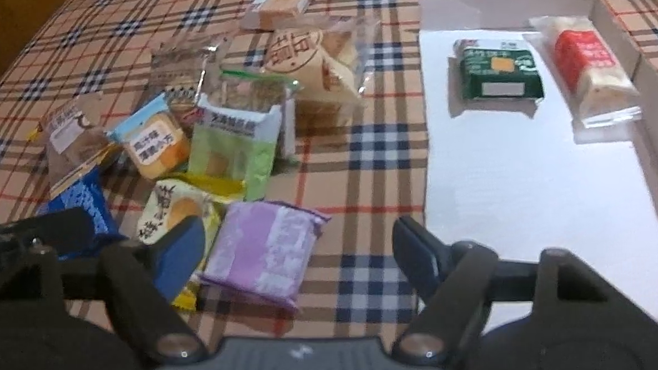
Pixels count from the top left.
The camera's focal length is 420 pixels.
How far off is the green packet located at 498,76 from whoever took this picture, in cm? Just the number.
25.9
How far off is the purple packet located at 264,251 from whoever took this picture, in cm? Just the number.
20.9
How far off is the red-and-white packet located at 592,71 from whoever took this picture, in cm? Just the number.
23.7
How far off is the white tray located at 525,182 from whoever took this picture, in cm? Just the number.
22.5
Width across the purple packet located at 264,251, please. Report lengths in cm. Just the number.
5.1
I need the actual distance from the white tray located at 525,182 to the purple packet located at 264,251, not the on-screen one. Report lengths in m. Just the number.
0.159
